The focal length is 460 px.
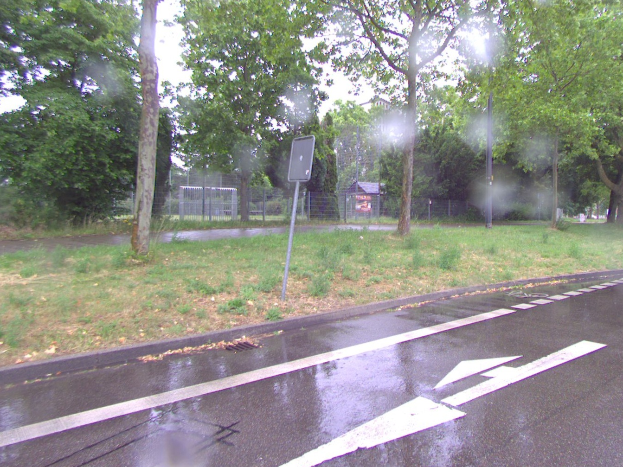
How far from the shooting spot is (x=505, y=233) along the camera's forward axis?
18450mm

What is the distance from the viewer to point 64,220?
14.7 m

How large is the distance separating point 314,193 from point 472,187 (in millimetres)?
12781

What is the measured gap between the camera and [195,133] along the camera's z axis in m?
19.5

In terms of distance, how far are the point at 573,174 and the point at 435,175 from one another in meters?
29.0

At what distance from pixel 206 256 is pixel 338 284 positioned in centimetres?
288

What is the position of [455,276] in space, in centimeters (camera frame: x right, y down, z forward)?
(306, 87, 964)

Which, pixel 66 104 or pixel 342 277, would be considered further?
pixel 66 104

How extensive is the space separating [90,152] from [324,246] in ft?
27.3

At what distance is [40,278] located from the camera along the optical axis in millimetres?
6971

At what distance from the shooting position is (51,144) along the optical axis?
45.4 feet

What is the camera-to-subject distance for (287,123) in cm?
2237

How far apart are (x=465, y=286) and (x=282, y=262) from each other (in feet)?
12.1

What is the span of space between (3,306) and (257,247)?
5.60m

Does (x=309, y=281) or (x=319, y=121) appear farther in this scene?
(x=319, y=121)

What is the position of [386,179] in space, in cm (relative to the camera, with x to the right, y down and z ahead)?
(493, -336, 2965)

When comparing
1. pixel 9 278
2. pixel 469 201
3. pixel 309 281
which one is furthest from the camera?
pixel 469 201

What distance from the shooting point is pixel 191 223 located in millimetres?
17228

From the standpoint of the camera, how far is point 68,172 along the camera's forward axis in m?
15.2

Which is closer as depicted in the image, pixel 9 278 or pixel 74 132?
pixel 9 278

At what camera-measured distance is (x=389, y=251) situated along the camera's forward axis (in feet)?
37.9

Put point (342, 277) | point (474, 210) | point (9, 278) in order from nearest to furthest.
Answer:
1. point (9, 278)
2. point (342, 277)
3. point (474, 210)

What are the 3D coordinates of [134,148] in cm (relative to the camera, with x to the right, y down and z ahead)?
(-563, -264, 1495)
